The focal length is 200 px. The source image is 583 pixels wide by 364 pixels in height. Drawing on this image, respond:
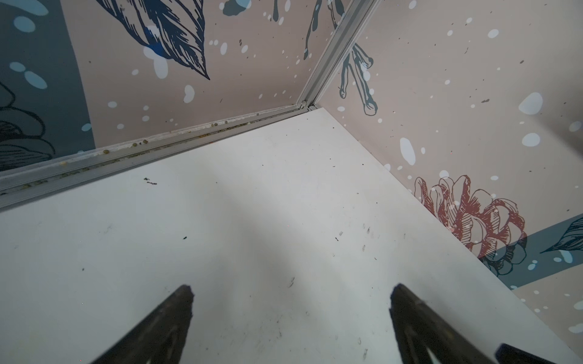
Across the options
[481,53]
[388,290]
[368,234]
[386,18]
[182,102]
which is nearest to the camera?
[388,290]

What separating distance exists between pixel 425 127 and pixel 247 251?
1.505ft

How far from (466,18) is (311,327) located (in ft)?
1.733

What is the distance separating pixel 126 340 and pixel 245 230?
16.0 centimetres

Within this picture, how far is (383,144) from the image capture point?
20.21 inches

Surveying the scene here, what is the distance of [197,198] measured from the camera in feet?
0.720

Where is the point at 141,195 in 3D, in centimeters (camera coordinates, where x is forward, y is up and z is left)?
(19.4, -1.6, 14.1)

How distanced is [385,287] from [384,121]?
36.1 centimetres

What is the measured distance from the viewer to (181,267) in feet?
0.576

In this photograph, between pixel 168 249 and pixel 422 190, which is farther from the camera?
pixel 422 190

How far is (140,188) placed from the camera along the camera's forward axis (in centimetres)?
19.8

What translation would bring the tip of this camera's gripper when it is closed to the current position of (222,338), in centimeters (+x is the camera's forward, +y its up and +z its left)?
(6.7, -6.8, 5.3)

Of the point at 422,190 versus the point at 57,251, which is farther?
the point at 422,190

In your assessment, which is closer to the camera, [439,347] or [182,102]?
[439,347]

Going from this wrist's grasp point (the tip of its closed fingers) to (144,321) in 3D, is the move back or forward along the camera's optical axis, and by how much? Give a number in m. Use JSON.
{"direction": "back", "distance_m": 0.022}

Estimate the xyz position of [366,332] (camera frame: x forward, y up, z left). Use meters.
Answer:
(0.221, -0.157, -0.082)

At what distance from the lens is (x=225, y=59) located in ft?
0.968

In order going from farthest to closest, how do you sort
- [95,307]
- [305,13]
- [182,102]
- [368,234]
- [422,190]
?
[422,190] > [305,13] > [368,234] > [182,102] > [95,307]

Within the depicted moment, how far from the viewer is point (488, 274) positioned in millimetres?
425

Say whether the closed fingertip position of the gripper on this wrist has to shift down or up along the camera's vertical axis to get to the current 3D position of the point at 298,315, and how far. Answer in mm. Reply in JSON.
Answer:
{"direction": "down", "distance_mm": 74}

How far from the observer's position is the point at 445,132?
17.33 inches

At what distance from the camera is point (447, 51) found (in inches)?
15.59

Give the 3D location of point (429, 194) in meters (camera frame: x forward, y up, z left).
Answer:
(0.496, -0.039, -0.336)

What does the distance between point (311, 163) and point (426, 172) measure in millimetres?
312

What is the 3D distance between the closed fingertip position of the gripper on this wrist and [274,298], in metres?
0.119

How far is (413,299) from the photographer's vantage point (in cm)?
8.0

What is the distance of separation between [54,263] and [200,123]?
0.250 metres
